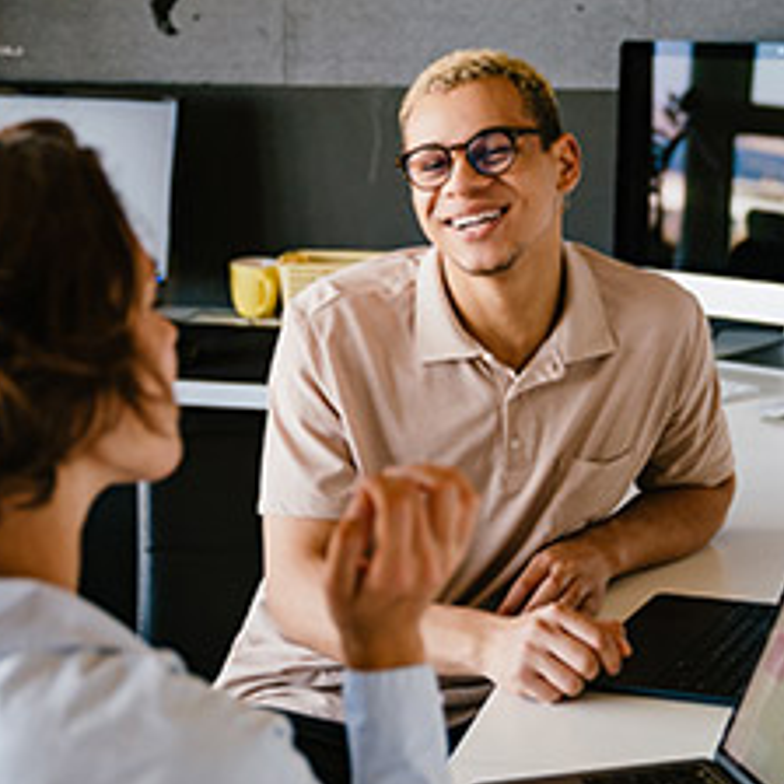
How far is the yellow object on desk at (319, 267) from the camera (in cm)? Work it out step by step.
Edges: (283, 308), (386, 252)
True size ≈ 22.0 cm
Apparent size = sqrt((386 - 283)^2 + (308 - 252)^2) = 117 px
Focal length ≈ 2000 px
Depth = focal length * true size / apparent size = 2000 * 22.0 / 117 = 376.1 cm
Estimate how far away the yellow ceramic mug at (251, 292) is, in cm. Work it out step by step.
Edges: (254, 256), (254, 321)
True size ≈ 12.6 cm
Apparent size = 321 - 256 = 65 px
Depth = focal length * true size / apparent size = 2000 * 12.6 / 65 = 387.7 cm
